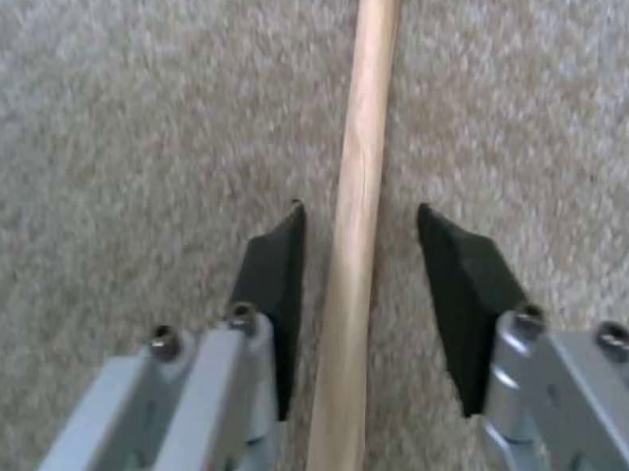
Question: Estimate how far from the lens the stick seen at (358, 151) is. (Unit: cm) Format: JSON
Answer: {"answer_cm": 13.3}

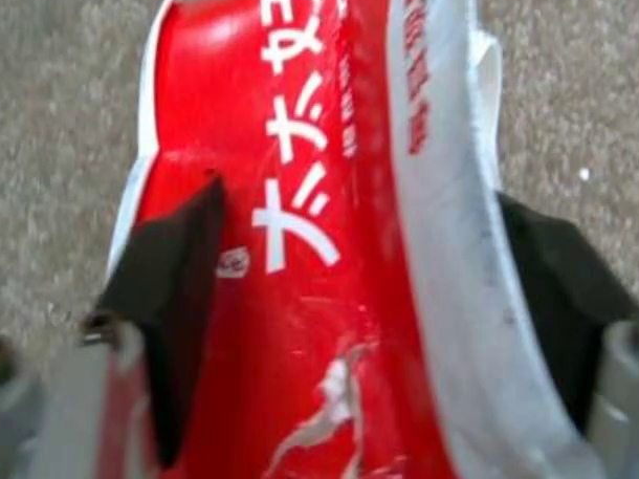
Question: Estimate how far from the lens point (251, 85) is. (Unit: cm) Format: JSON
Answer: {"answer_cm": 13.1}

